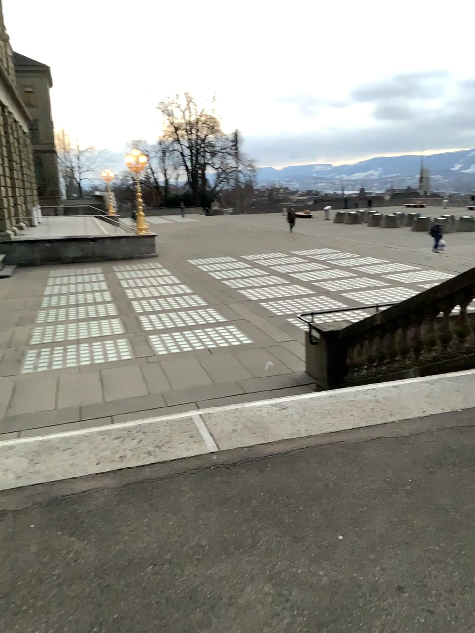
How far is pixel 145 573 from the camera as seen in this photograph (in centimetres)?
213

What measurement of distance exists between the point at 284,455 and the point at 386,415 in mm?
880

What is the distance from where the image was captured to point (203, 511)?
2.54 m

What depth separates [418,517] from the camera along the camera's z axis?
245cm

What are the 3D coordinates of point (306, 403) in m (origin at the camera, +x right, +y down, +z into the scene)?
(0.51, 0.67, 3.78)

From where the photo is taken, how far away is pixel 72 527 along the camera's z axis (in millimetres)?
2457

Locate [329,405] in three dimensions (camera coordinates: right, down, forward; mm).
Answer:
(657, 682, 3729)

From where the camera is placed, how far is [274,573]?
83.4 inches

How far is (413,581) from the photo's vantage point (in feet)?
6.77

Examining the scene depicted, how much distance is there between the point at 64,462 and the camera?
9.98ft

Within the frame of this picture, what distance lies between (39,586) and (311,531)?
3.81 feet

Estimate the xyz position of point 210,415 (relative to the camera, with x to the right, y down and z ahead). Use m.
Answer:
(-0.18, 0.74, 3.67)

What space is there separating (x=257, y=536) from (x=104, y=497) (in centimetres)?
85

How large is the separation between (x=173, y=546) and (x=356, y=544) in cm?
80

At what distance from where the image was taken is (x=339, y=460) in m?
2.97

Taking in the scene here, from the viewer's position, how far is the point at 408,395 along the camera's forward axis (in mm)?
3838
